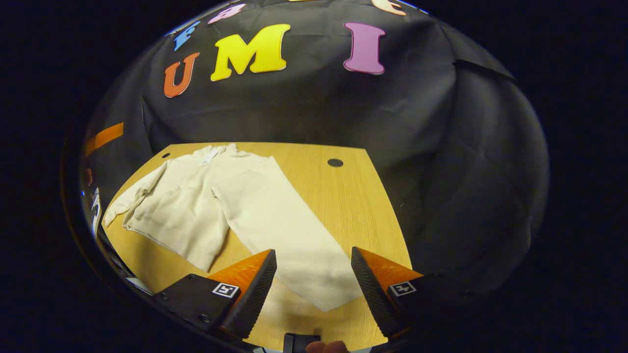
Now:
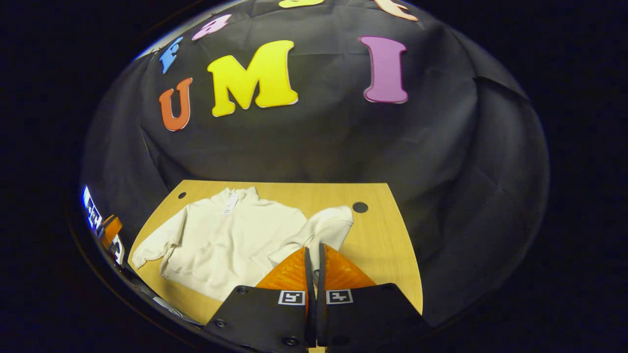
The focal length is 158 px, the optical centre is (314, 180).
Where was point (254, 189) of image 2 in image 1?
[234, 145]
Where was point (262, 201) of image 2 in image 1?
[240, 153]
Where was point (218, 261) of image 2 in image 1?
[181, 201]
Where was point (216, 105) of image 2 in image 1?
[215, 71]
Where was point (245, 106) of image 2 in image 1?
[240, 71]
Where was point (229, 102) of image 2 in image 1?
[227, 69]
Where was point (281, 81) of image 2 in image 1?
[274, 53]
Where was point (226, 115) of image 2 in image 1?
[222, 80]
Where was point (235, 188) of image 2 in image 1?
[217, 145]
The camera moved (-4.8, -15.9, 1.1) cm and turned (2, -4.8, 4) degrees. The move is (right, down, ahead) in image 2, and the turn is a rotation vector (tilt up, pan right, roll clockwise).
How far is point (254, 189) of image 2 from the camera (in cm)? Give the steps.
Same point in image 1: (234, 145)
Lens distortion: too large to triangulate
Estimated depth: about 62.4 cm
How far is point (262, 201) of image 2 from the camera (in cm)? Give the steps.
Same point in image 1: (240, 153)
Lens distortion: too large to triangulate
Estimated depth: about 55.6 cm
